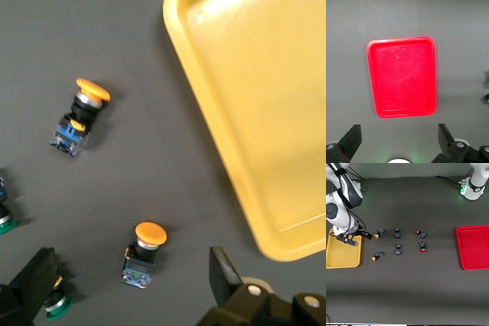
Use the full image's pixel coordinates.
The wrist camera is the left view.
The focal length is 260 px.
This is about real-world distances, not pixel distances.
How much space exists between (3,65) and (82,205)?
0.188 metres

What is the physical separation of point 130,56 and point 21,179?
20.1cm

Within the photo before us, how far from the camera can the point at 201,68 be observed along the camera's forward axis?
26.2 cm

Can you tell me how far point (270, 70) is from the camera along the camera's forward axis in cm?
29.3

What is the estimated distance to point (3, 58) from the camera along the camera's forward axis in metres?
0.283

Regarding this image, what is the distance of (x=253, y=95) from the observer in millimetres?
299

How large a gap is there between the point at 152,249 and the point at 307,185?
0.666ft

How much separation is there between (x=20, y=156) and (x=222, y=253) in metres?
0.274

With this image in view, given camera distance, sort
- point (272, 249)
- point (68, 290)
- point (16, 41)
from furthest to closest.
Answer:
1. point (68, 290)
2. point (272, 249)
3. point (16, 41)

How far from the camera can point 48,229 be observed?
1.106 ft

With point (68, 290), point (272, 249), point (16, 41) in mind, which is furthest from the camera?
point (68, 290)

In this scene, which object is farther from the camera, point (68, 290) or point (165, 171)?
point (68, 290)

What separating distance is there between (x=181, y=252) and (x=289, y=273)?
0.149m

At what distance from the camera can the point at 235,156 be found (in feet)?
0.944

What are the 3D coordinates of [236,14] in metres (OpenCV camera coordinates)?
(0.075, -0.154, 0.277)

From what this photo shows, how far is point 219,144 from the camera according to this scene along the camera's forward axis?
0.924ft

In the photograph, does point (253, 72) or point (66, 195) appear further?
point (66, 195)

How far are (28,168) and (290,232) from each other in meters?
0.336

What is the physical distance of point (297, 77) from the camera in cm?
29.6

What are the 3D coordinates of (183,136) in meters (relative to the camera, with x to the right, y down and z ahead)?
(0.023, -0.031, 0.311)

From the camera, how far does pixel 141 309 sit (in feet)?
1.226

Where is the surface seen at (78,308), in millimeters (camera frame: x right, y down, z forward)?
(-123, 212, 370)

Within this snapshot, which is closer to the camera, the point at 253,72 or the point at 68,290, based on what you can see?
the point at 253,72
